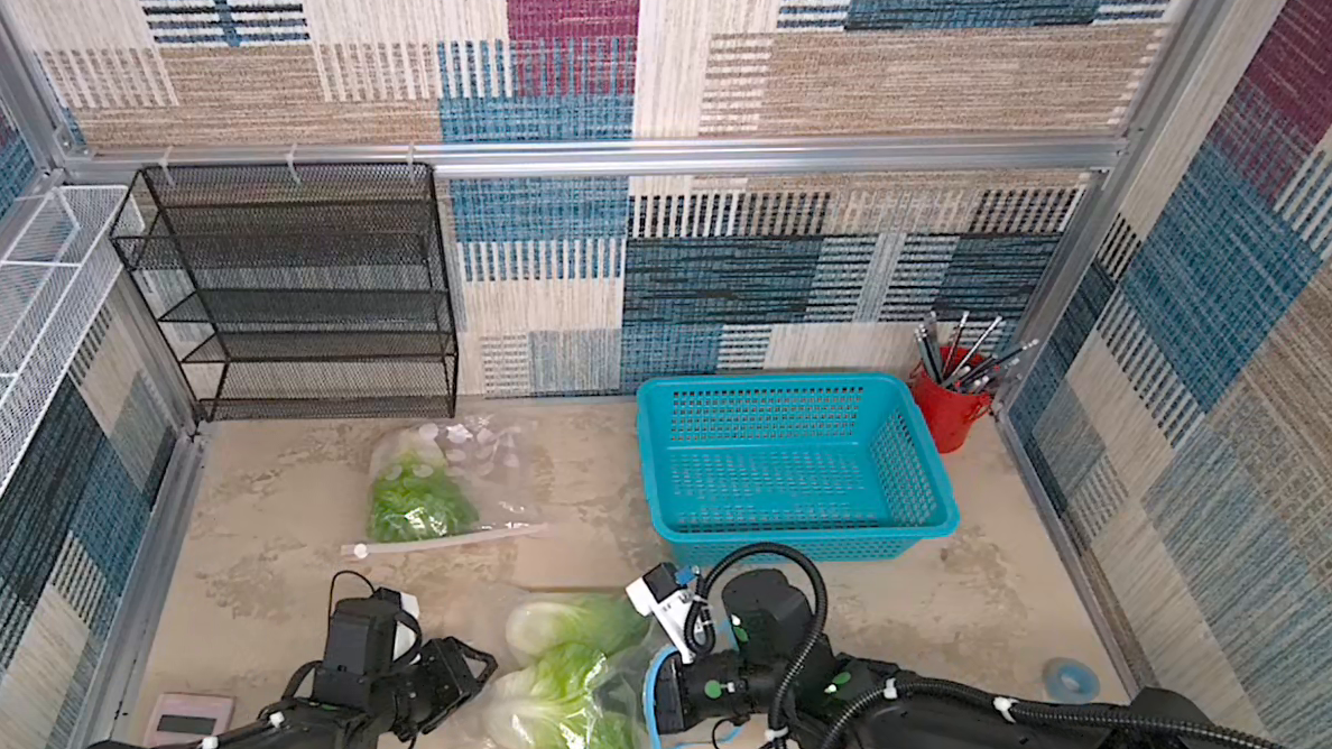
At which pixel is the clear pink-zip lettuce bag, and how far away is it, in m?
(445, 479), 1.046 m
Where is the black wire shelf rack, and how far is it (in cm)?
(295, 292), 112.2 cm
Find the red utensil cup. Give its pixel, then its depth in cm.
(953, 407), 109.6 cm
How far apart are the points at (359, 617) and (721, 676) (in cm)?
31.9
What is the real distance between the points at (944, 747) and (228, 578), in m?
0.83
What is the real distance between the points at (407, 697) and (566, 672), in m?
0.16
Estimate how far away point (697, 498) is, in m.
1.12
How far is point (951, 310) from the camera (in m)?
1.17
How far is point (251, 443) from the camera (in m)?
1.22
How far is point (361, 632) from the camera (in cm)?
73.0
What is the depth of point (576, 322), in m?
1.17
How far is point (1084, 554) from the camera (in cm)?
109.3
